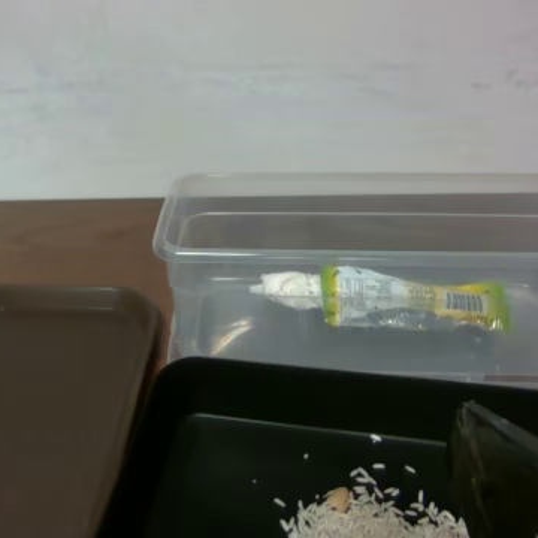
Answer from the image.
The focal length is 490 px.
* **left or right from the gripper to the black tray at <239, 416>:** Right.
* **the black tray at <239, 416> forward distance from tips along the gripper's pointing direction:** 168 millimetres.
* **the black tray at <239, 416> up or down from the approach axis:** Down.
